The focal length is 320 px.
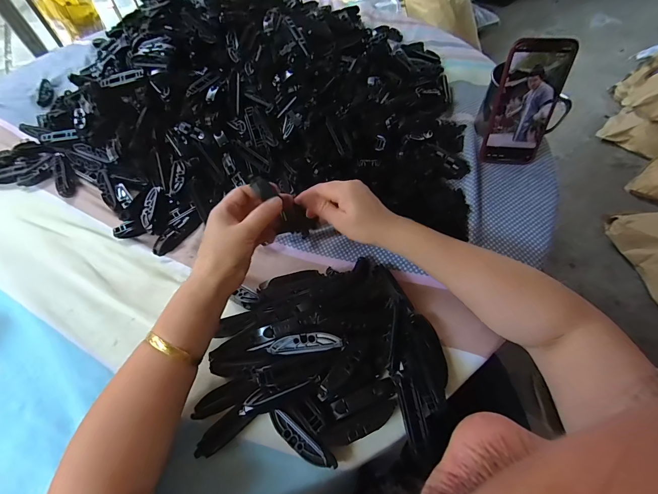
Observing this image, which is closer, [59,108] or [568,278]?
[59,108]

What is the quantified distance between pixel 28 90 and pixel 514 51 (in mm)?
941

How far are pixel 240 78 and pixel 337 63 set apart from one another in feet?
0.520

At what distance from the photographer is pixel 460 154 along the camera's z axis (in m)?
0.500

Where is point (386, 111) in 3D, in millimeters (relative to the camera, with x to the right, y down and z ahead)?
(84, -197, 460)

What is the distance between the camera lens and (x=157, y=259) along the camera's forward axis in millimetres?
425

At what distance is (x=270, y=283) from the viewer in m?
0.380

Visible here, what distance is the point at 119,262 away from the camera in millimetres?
430

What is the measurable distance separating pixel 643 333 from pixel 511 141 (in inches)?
43.44

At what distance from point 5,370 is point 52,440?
116 mm

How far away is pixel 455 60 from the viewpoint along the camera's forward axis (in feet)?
2.114

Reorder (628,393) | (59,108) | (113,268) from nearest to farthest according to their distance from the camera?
(628,393) < (113,268) < (59,108)

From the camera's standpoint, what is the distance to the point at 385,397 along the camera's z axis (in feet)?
1.017

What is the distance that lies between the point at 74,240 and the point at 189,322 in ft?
0.990

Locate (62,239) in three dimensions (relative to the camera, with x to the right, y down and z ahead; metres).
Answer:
(-0.385, -0.011, 0.457)

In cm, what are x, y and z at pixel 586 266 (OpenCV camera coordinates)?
(102.1, 7.9, 125.6)

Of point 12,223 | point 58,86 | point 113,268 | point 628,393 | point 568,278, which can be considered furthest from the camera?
point 568,278

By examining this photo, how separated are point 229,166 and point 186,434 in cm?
33.5

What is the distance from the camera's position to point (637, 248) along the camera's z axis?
1241 millimetres

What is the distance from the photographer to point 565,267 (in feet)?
4.202

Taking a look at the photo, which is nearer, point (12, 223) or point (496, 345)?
point (496, 345)

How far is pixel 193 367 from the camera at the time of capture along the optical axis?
0.298 m

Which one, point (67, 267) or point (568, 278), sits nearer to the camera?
point (67, 267)
